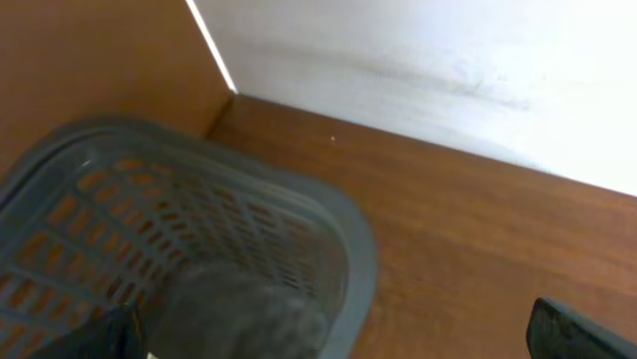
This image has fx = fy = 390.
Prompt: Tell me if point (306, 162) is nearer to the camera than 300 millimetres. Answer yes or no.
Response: No

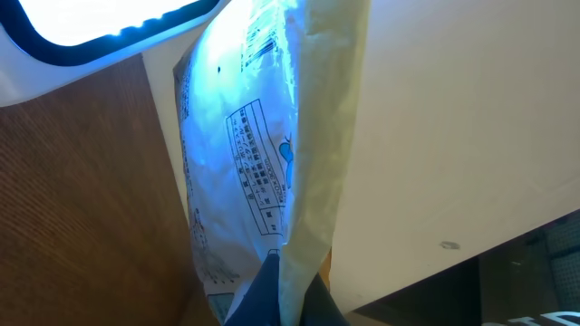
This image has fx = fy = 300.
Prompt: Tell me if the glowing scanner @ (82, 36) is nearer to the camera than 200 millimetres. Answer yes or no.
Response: Yes

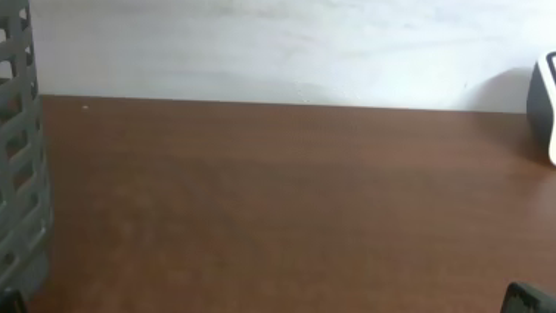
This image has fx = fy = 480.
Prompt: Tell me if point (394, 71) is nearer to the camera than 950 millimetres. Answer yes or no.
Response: Yes

